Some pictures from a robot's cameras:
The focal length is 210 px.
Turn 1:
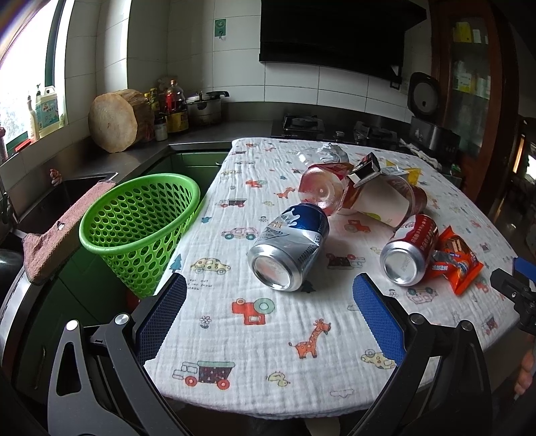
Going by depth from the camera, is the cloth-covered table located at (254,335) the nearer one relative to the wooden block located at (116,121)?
Yes

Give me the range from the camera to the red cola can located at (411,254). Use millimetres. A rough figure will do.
193

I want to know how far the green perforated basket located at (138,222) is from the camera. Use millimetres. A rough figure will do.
468

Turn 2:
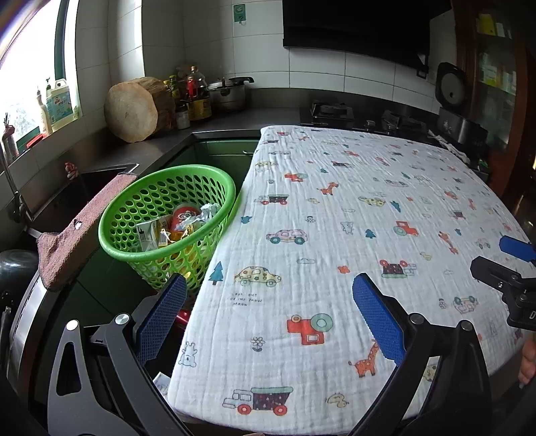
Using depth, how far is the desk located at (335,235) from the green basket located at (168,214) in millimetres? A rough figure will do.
367

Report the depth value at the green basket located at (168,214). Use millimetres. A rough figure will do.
439

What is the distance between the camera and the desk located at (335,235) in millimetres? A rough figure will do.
276

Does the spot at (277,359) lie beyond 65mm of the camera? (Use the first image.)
Yes

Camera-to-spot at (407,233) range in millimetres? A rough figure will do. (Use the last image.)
269

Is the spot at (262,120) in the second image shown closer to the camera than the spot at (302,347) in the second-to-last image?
No

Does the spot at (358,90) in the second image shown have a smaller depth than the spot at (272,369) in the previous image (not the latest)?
No

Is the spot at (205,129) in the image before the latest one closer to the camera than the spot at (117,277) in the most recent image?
No

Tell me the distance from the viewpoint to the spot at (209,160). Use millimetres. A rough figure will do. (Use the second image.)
841

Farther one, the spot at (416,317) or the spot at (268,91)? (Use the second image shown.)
spot at (268,91)

